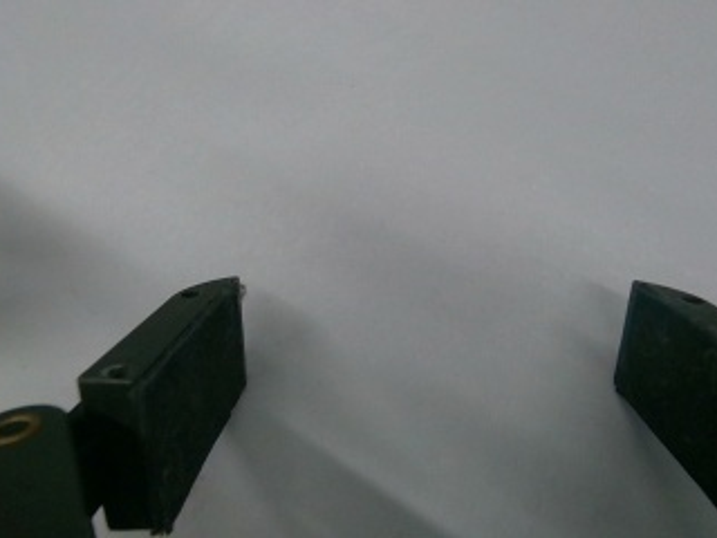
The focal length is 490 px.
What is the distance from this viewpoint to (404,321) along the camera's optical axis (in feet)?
0.35

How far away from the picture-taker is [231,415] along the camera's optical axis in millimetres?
100

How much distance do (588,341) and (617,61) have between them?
97 millimetres

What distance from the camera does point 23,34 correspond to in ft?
0.53

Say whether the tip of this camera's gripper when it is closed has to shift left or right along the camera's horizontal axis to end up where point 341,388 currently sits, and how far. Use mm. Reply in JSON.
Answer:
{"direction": "left", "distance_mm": 18}

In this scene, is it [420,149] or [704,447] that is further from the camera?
[420,149]

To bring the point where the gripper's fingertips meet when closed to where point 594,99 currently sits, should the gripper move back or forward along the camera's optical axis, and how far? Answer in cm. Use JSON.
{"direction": "forward", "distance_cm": 2.7}

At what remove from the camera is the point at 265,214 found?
0.406 feet

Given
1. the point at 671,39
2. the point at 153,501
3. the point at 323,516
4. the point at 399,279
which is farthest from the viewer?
the point at 671,39

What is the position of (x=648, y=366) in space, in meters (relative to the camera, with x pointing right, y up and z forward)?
(0.048, -0.016, 0.077)

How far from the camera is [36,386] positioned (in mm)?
104

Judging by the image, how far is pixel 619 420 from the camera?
9.5 centimetres

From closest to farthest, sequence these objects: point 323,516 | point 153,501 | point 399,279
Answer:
point 153,501 < point 323,516 < point 399,279

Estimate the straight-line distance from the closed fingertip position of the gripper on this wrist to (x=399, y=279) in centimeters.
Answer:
0.6

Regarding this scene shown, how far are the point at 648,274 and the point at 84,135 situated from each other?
152 mm

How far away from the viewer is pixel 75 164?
0.13m

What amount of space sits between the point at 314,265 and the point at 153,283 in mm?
37

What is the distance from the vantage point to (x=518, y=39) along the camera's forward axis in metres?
0.15

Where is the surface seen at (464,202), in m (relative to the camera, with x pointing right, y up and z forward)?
(0.027, 0.017, 0.123)

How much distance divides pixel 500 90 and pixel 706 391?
0.10 meters

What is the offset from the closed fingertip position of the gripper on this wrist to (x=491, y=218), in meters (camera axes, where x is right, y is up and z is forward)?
(0.019, 0.019, 0.008)

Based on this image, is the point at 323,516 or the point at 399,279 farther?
the point at 399,279

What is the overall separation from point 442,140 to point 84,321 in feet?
0.33

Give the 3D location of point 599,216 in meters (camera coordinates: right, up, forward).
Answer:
(0.060, 0.013, 0.119)

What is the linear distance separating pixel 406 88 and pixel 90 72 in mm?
97

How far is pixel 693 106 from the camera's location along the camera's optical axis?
13.7 cm

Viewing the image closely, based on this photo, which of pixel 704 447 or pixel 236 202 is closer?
pixel 704 447
